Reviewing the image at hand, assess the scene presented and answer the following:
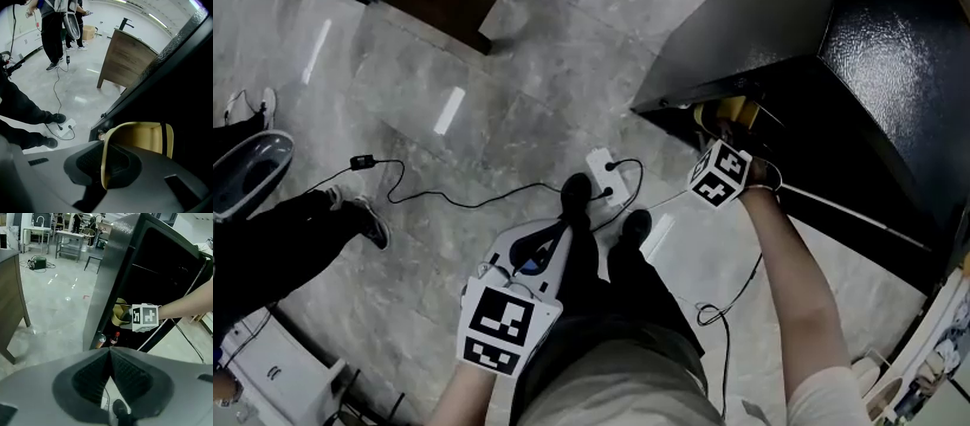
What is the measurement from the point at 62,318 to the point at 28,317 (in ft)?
1.302

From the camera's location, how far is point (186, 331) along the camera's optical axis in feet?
5.954

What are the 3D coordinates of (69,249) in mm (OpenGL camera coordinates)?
(-1190, 2159, -2522)

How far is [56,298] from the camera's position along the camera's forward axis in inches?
55.26

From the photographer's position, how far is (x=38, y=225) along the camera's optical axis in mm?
1795

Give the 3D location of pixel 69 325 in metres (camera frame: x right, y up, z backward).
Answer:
(-0.438, -0.084, -1.179)

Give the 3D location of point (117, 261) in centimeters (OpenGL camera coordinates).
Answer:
(3.9, 20.2, -30.9)

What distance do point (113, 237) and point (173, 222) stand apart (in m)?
5.252

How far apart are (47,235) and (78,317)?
3.181 metres

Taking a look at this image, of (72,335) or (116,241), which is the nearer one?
(116,241)

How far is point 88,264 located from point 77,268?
516 mm

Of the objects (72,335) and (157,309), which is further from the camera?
(72,335)

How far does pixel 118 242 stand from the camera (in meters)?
0.305

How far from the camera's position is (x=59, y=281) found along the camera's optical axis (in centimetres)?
172.8

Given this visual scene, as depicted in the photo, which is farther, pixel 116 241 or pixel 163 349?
pixel 163 349

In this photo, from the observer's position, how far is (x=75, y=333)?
1.136 meters

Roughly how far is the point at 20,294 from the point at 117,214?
5.607 m

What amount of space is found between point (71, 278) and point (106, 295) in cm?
181.8

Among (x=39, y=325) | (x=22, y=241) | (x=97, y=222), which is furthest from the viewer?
(x=97, y=222)

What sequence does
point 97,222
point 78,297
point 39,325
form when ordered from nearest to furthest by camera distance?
1. point 39,325
2. point 78,297
3. point 97,222

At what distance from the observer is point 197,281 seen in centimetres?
34.6

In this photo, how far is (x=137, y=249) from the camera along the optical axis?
9.43 inches

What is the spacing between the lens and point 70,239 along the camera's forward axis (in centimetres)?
235.3
